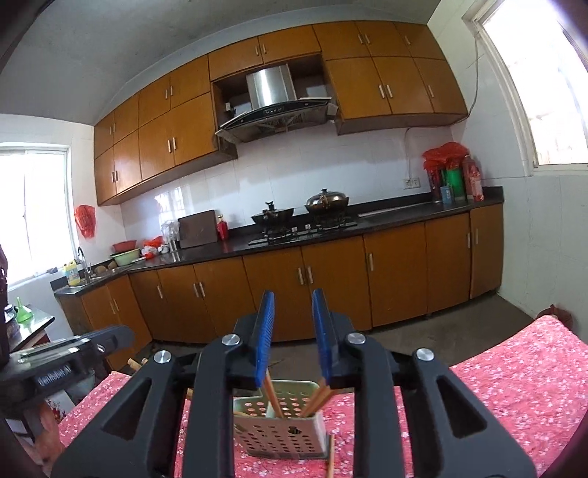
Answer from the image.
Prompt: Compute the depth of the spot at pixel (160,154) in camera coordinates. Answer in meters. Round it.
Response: 1.61 meters

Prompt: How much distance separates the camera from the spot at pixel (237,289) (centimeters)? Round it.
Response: 148 centimeters

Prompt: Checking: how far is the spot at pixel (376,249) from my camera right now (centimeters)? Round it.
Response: 134 centimeters

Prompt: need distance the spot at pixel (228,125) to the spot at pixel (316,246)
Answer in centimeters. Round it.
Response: 104 centimeters

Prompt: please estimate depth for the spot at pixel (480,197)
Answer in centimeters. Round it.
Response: 124 centimeters

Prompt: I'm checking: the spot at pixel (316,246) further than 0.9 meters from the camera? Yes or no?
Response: Yes

